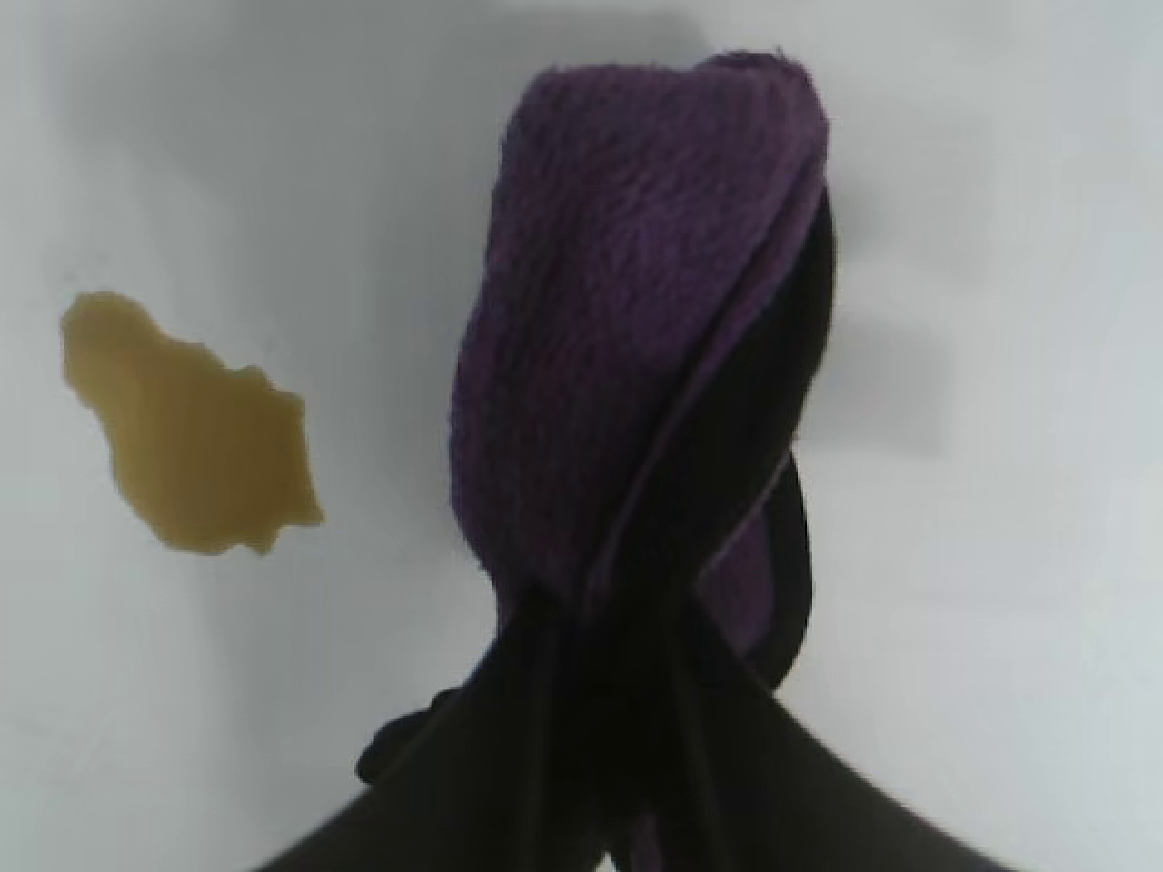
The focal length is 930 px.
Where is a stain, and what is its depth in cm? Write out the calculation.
Pixel: (191, 427)
Edges: (144, 307), (263, 553)
Size in the image = √((263 − 144)² + (553 − 307)²) = 273 px
True size ≈ 6.2 cm
Distance = focal length × true size / size in the image = 930 × 6.2 / 273 = 21.1 cm
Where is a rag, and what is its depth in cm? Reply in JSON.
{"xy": [627, 364], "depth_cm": 11.6}
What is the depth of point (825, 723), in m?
0.192
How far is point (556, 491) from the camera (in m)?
0.121
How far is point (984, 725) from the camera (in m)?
0.184
